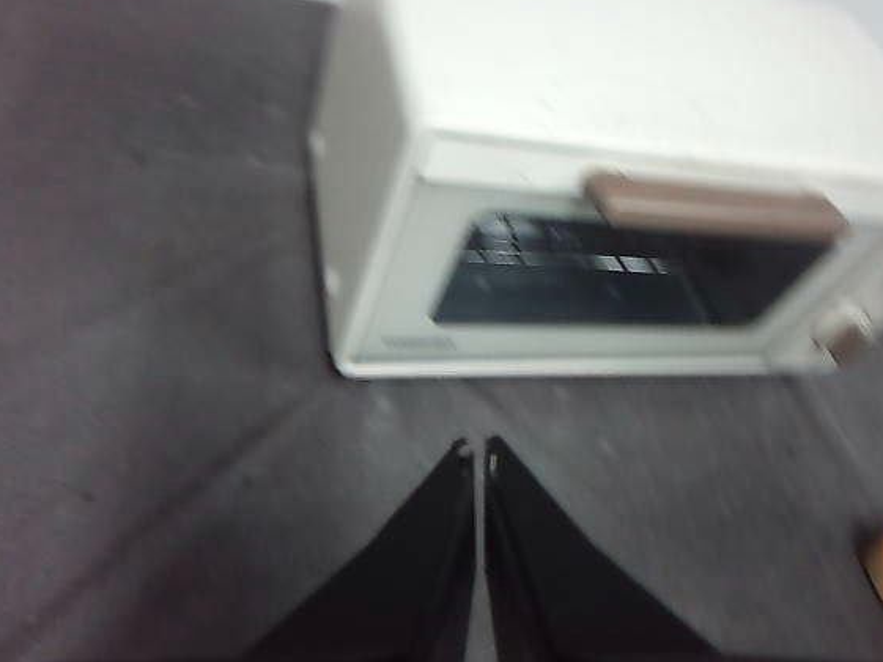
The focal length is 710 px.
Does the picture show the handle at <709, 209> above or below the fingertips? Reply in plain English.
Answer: The handle at <709, 209> appears above the fingertips in the picture.
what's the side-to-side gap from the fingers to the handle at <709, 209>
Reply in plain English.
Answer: Something like 100 millimeters to the right.
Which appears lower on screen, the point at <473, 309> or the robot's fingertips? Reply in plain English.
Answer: The robot's fingertips are lower in the shot.
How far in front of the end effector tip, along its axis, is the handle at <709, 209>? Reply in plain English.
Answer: 191 millimeters.
